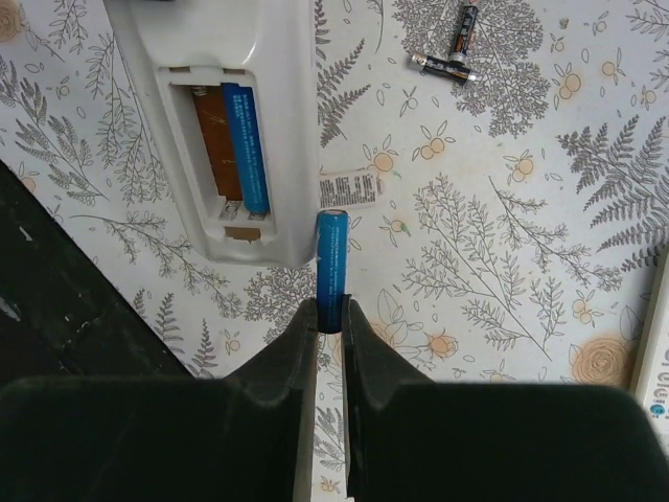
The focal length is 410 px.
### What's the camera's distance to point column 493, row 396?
3.3 cm

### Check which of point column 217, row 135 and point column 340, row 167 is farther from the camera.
point column 340, row 167

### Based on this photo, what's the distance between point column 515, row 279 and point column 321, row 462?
19.3 cm

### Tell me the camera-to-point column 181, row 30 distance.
9.0 cm

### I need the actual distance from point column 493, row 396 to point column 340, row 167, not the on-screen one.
24.7 cm

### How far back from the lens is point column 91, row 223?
27.4 cm

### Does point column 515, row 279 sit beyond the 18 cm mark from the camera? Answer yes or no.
yes

